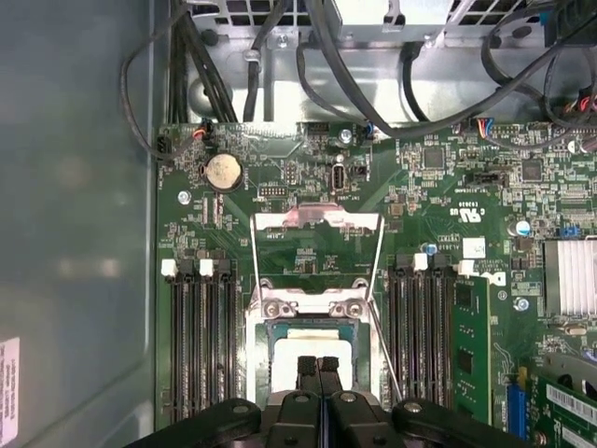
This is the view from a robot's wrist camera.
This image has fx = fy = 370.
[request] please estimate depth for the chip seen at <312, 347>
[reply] 20.1 cm
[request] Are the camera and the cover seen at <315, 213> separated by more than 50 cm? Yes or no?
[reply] no
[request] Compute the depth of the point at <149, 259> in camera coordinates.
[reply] 20.8 cm
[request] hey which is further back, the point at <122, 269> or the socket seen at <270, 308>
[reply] the socket seen at <270, 308>
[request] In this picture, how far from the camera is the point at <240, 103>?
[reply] 23.5 cm
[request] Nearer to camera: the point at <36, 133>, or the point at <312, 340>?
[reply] the point at <36, 133>
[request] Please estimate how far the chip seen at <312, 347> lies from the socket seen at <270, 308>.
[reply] 3.2 cm
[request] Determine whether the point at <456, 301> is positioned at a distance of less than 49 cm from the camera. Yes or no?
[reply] yes
